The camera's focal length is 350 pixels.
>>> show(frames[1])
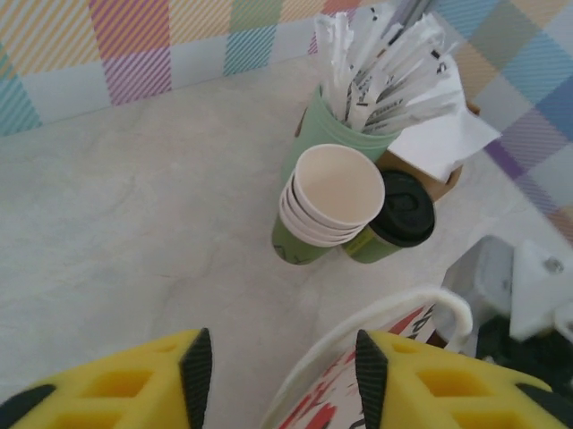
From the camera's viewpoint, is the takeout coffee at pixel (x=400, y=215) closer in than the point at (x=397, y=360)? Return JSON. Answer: {"value": false}
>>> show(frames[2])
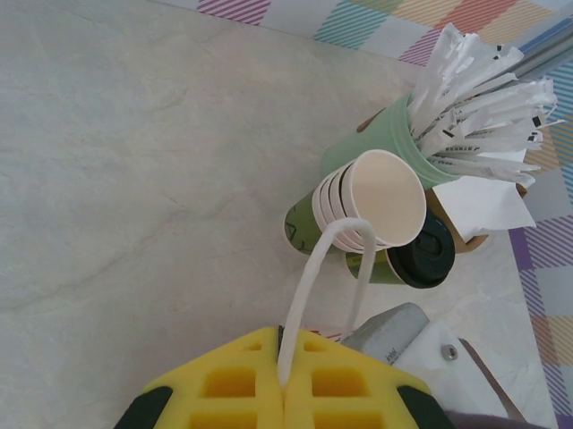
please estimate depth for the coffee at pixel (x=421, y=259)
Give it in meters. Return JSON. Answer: {"value_m": 0.357}
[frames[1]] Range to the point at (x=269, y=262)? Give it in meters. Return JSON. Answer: {"value_m": 0.440}
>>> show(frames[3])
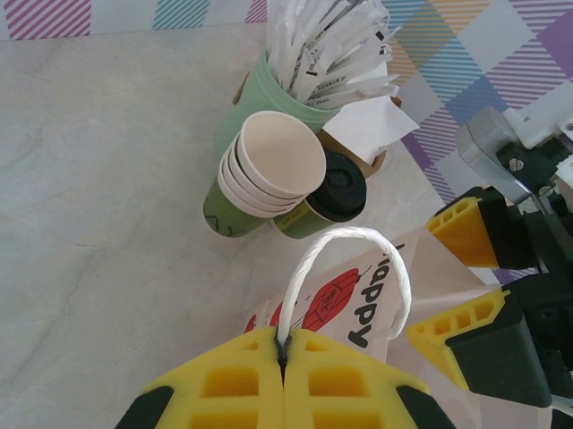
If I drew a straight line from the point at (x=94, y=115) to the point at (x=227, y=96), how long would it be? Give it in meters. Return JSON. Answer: {"value_m": 0.191}
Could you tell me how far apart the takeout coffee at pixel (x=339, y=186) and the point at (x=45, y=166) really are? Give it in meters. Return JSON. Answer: {"value_m": 0.312}
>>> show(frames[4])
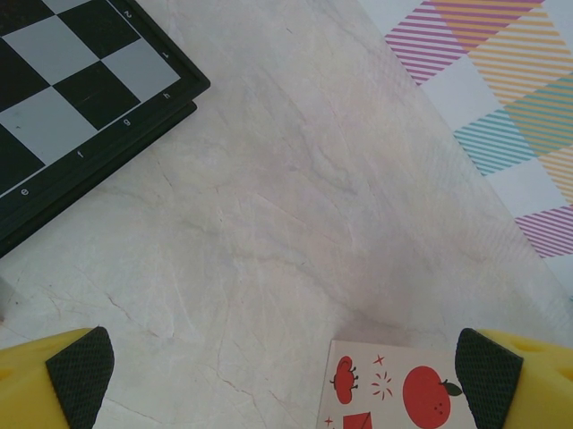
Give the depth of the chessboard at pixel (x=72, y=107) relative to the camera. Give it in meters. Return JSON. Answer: {"value_m": 0.231}
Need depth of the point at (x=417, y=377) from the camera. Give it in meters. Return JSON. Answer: {"value_m": 0.244}
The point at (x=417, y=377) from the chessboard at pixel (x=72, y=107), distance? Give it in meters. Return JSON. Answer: {"value_m": 0.299}
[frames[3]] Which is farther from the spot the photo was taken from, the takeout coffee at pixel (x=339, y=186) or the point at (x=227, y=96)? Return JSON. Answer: {"value": "point at (x=227, y=96)"}
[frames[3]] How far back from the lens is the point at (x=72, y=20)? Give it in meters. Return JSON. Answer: {"value_m": 0.418}
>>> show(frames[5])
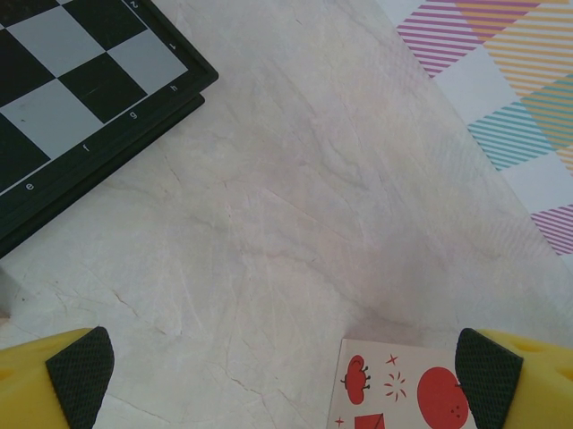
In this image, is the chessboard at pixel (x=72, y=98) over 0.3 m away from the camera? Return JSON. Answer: {"value": false}
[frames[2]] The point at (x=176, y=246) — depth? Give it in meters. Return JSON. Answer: {"value_m": 0.373}
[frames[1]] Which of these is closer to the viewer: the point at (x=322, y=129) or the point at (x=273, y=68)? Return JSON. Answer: {"value": "point at (x=322, y=129)"}
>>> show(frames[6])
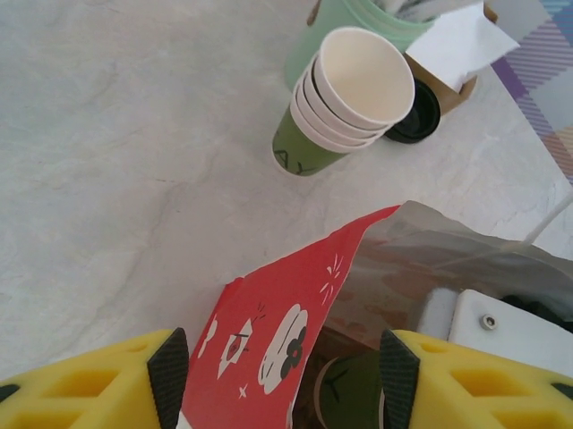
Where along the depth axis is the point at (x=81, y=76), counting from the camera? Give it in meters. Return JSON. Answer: {"value_m": 0.354}
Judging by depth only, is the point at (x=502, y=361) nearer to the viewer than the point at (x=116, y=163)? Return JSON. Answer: {"value": true}
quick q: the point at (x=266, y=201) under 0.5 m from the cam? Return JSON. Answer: {"value": true}
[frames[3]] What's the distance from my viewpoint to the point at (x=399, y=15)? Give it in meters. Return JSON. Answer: {"value_m": 0.688}
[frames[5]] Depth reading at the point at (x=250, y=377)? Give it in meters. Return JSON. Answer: {"value_m": 0.277}
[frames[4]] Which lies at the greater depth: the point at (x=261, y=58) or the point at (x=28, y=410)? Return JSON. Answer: {"value": "point at (x=261, y=58)"}
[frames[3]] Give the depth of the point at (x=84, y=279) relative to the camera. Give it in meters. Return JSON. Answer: {"value_m": 0.339}
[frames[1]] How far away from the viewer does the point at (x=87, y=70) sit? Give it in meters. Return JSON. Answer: {"value_m": 0.417}
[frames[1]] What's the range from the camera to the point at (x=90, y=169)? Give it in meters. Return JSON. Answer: {"value_m": 0.435}
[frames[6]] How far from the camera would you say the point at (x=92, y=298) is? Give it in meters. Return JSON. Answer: {"value_m": 0.307}
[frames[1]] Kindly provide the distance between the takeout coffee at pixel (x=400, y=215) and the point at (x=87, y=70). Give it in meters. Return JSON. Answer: {"value_m": 0.401}
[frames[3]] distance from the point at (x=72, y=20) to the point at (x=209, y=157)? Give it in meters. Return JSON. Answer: {"value_m": 0.227}
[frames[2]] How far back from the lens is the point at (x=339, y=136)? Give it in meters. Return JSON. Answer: {"value_m": 0.511}
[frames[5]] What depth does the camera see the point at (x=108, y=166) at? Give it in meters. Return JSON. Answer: {"value_m": 0.257}
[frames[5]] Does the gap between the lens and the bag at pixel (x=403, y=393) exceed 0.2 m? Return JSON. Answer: {"value": true}
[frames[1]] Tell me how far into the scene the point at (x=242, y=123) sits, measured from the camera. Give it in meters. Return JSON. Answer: {"value_m": 0.529}
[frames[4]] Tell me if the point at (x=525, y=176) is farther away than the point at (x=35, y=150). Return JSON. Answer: {"value": true}
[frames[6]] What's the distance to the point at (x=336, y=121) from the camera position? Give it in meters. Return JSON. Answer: {"value_m": 0.279}
